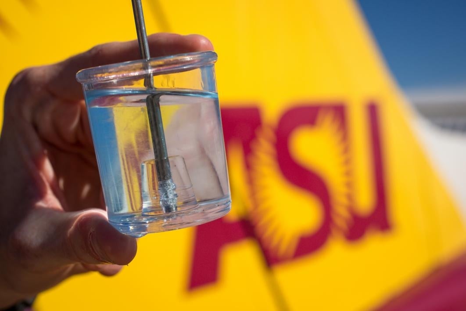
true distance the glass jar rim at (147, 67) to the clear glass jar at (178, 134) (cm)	3.2
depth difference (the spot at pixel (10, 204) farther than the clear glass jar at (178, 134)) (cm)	7.1
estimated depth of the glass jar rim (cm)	29.1
